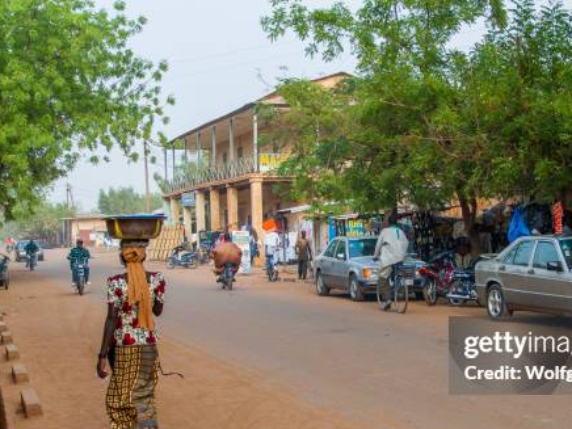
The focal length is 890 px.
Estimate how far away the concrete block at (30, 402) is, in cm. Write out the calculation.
Edges: (29, 387), (29, 417)
Real span ≈ 27.3 cm
Span in pixels = 417 − 387 = 30 px
Distance from the camera = focal length × real span ÷ span in pixels = 890 × 27.3 ÷ 30 = 809.9 cm
